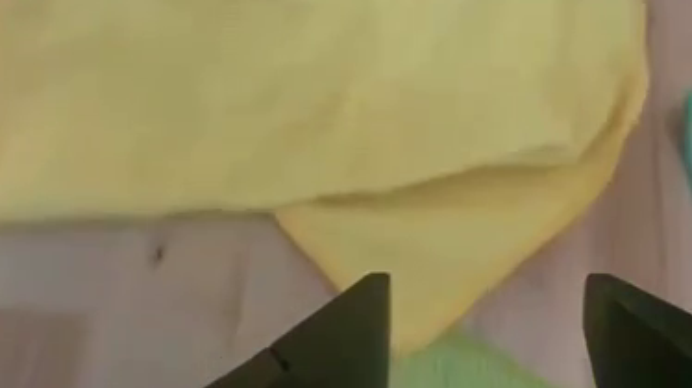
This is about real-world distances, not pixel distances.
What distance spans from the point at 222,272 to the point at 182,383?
1.63 inches

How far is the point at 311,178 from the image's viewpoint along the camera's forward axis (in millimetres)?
245

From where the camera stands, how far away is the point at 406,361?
0.724 feet

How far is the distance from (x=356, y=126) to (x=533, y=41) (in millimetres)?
89

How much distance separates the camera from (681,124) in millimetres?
250

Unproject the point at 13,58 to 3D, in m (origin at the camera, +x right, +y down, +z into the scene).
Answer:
(-0.135, -0.056, 0.268)

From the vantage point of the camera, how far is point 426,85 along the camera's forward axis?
0.830ft

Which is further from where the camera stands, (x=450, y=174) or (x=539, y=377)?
(x=450, y=174)

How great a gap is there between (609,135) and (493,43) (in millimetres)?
65

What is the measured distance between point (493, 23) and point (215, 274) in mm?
159

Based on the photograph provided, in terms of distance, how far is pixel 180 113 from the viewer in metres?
0.257

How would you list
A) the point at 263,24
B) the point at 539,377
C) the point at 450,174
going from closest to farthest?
the point at 539,377, the point at 450,174, the point at 263,24

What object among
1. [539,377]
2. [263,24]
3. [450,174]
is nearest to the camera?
[539,377]

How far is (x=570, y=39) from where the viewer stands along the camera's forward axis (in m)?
0.258

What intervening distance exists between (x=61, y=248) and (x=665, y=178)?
24.4 cm

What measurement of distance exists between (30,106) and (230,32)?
0.084 metres

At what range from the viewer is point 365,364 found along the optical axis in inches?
3.24

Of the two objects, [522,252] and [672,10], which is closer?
[522,252]

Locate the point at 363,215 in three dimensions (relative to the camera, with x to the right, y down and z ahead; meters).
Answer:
(0.008, 0.008, 0.240)

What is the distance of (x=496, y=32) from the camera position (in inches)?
10.24

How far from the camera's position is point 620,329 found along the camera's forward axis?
83 mm

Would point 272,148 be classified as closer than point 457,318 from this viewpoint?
No

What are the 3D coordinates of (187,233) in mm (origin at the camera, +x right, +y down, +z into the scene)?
(-59, 15, 241)
